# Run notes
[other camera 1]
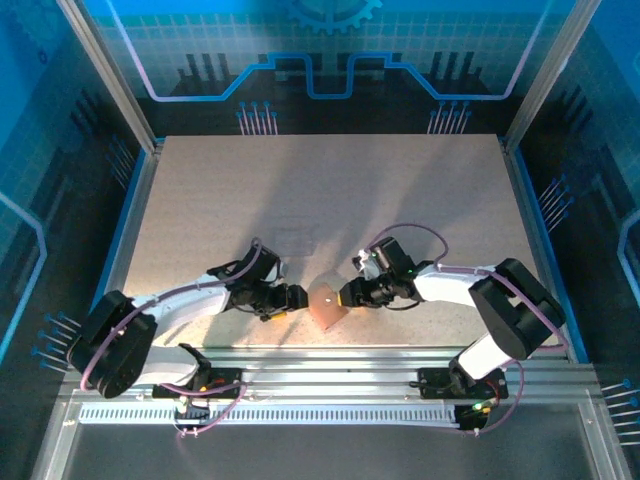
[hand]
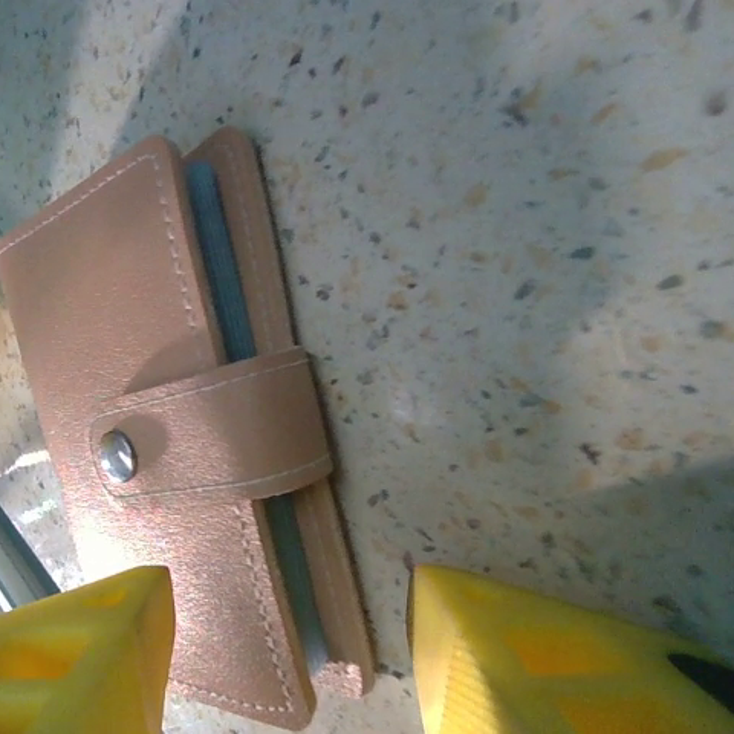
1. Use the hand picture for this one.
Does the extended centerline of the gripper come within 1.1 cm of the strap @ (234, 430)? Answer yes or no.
no
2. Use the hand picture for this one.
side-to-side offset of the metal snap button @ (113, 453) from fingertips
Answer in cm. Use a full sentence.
To be in line with the metal snap button @ (113, 453), the fingertips should slide 3.3 cm left.
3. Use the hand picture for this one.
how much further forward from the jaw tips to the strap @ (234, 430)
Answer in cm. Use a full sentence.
The along-axis distance from the fingertips to the strap @ (234, 430) works out to 1.3 cm.
